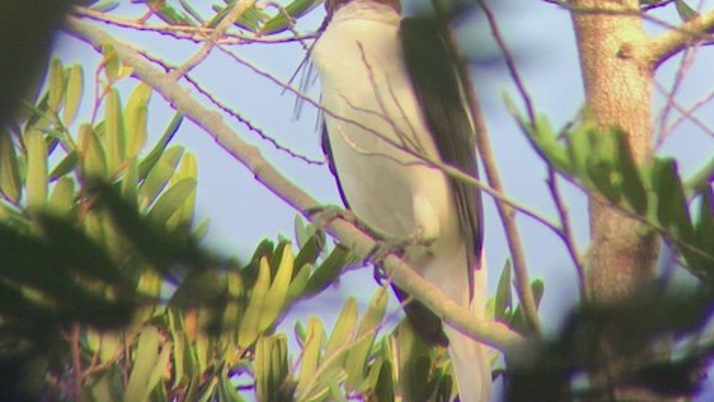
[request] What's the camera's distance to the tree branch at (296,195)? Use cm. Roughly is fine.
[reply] 102 cm.
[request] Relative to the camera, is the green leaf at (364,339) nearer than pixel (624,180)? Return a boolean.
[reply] False
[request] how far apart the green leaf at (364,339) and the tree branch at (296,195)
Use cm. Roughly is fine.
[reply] 10 cm.
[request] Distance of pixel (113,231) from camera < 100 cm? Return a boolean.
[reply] True
